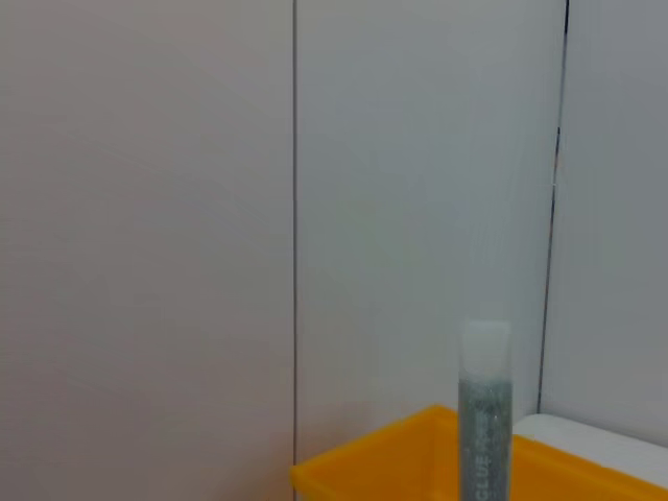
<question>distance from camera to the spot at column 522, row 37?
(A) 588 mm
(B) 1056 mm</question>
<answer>(A)</answer>
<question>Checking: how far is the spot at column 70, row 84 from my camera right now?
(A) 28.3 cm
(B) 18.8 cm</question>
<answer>(A)</answer>
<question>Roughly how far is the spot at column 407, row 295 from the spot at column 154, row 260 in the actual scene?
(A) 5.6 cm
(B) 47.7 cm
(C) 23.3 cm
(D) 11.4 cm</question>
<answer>(C)</answer>
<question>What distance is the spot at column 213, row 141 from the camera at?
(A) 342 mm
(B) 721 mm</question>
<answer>(A)</answer>
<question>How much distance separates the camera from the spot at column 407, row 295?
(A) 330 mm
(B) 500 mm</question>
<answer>(B)</answer>
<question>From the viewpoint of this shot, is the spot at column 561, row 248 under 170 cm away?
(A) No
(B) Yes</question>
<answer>(B)</answer>
